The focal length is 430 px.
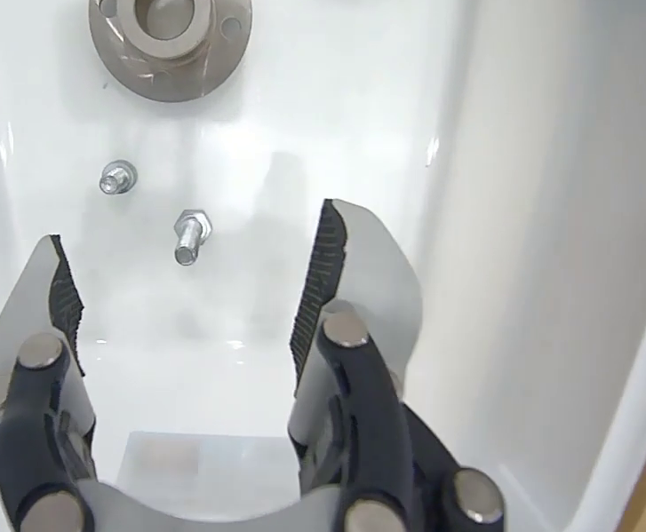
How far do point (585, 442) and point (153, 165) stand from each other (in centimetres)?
15.8

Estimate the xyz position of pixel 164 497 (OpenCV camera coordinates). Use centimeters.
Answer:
(-4.6, 6.7, 11.9)

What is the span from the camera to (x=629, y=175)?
0.16 metres

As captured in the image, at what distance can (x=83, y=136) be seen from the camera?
5.67 inches

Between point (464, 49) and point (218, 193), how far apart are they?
0.355 ft

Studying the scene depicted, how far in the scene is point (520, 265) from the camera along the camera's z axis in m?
0.20

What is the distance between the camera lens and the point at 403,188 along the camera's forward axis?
181mm

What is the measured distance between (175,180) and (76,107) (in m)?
0.05

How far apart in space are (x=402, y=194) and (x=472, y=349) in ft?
0.28

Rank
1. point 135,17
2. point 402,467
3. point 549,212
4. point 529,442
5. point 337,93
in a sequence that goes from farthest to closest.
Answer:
point 549,212
point 337,93
point 529,442
point 135,17
point 402,467

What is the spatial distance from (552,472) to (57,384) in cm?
12.9

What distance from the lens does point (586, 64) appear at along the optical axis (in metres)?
0.17

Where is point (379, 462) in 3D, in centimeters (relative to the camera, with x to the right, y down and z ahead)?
(0.8, 3.1, 7.2)

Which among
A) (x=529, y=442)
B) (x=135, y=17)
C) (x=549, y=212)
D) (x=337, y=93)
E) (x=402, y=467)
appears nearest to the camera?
(x=402, y=467)

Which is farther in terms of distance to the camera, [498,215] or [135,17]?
[498,215]

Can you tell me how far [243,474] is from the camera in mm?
132

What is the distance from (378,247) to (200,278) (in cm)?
9.6

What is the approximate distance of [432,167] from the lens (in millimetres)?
181

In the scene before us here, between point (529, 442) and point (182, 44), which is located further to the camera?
point (529, 442)

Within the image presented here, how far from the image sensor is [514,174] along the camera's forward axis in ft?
0.62

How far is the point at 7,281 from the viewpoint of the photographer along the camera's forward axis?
0.510ft

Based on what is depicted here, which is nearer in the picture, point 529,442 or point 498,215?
point 529,442

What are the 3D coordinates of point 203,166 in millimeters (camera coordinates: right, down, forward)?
(-48, -39, 159)
